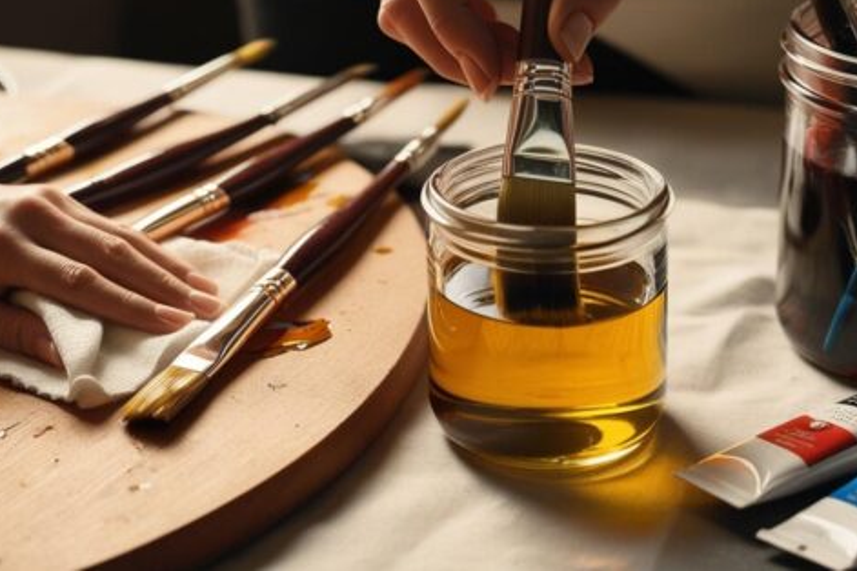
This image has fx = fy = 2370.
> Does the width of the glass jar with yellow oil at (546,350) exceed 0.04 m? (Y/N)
Y
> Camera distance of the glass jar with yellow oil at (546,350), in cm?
70.9 cm
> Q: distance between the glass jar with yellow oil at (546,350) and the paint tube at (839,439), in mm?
94 mm
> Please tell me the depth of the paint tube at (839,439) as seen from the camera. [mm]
718 mm
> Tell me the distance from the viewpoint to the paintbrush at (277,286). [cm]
79.6 cm
